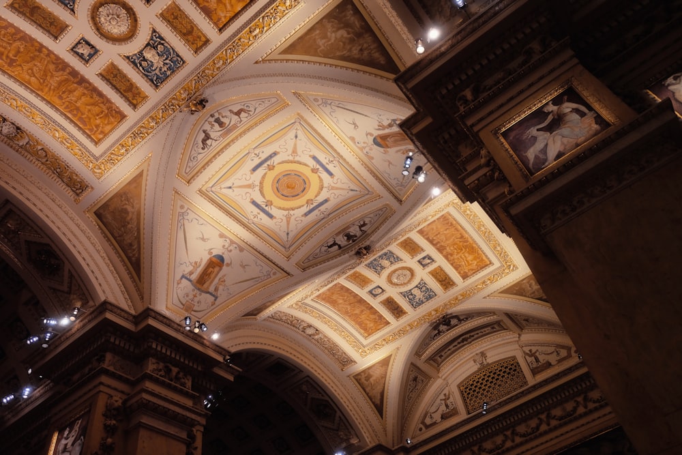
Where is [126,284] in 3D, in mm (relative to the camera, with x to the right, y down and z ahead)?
(-3623, 968, 8945)

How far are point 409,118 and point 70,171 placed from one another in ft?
20.1

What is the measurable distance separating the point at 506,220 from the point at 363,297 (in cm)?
838

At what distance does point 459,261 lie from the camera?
1170cm

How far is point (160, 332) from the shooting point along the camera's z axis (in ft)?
26.6

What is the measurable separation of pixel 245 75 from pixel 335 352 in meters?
7.74

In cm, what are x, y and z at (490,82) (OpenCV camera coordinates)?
(137, -133, 485)

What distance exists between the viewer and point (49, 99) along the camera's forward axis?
805cm

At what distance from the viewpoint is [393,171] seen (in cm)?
941

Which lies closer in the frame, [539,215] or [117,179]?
[539,215]

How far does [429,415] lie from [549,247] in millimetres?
10813

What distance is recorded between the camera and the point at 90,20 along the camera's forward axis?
7.40m

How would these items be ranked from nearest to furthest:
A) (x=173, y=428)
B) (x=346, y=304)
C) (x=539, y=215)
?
1. (x=539, y=215)
2. (x=173, y=428)
3. (x=346, y=304)

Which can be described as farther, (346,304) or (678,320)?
(346,304)

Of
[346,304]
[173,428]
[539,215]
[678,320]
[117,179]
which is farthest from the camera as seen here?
[346,304]

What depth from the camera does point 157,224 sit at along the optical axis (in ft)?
29.6

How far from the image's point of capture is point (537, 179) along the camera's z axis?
3.79 metres

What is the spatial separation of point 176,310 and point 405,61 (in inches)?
225

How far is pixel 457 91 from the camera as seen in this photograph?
197 inches

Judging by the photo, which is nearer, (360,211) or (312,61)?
(312,61)

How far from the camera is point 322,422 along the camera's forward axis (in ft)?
45.2

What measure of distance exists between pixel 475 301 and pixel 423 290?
1254 mm

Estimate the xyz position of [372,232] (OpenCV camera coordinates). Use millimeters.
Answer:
(620, 107, 10359)
